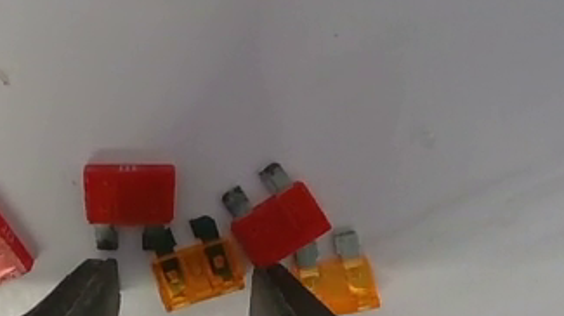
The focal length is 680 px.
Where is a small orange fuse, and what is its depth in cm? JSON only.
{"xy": [193, 275], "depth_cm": 15.0}
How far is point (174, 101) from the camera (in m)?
0.139
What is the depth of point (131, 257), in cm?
15.0
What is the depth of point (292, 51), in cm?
13.7
